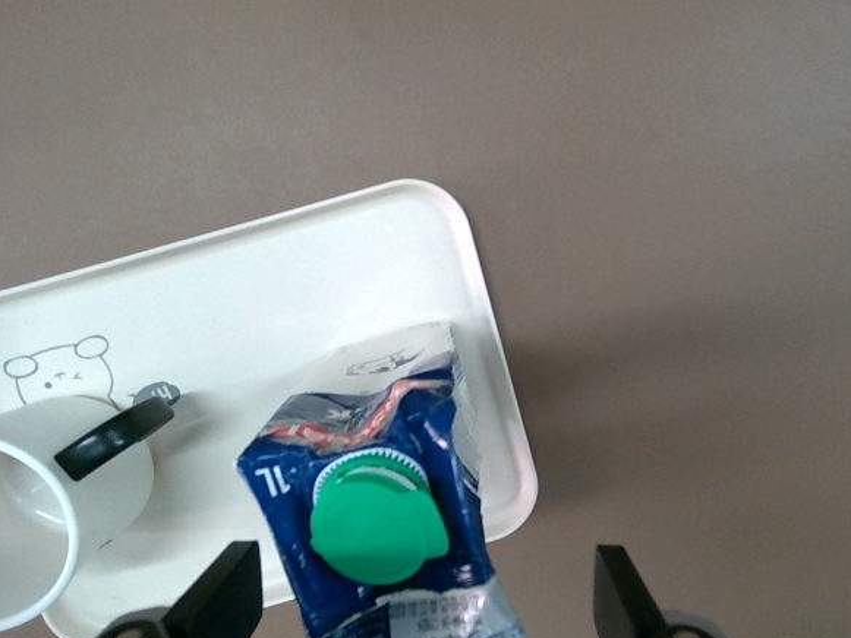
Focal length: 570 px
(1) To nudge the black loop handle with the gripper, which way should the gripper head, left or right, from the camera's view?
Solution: Left
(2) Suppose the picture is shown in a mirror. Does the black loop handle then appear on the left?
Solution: No
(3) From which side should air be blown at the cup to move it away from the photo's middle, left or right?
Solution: Right
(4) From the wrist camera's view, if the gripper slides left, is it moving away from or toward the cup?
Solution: Toward
